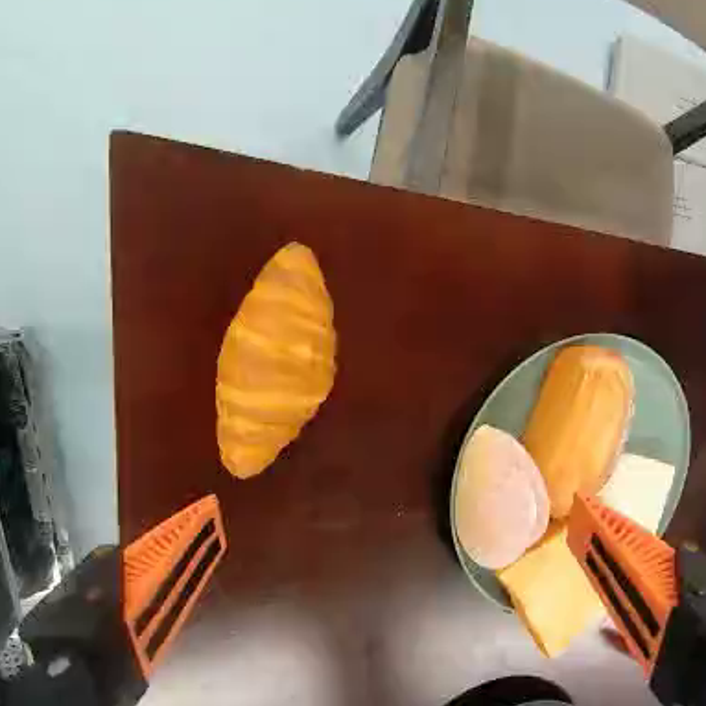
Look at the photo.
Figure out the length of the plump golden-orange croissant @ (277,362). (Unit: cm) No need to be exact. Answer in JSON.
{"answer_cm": 13}
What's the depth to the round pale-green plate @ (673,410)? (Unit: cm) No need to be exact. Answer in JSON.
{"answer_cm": 41}
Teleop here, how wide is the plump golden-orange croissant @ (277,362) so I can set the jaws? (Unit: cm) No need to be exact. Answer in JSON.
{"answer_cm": 7}
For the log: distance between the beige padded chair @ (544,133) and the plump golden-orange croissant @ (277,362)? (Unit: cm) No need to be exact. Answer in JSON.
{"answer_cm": 60}
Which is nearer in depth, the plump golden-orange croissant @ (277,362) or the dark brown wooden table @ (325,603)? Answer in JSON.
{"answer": "plump golden-orange croissant"}
